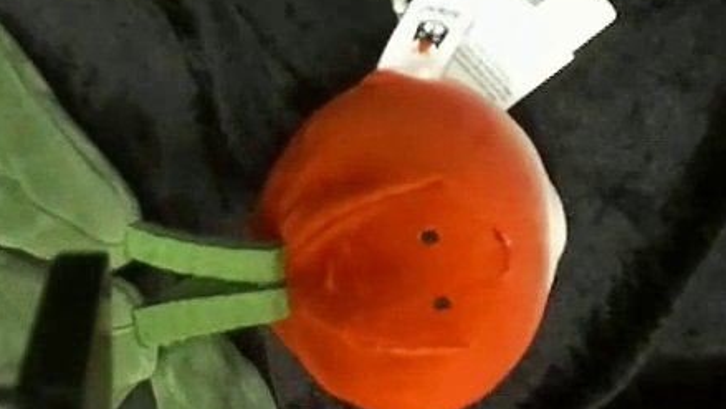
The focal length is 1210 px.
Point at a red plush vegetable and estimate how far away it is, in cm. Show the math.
Location: (414, 260)
Opposite edges: (355, 408), (457, 83)
Span in the image = √((457 - 355)² + (408 - 83)²) = 341 px
Physical span ≈ 8.2 cm
Distance = focal length · physical span / span in the image = 1210 · 8.2 / 341 = 29.1 cm
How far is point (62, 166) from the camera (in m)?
0.301
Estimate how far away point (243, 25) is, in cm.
32.2
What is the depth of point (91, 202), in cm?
29.8
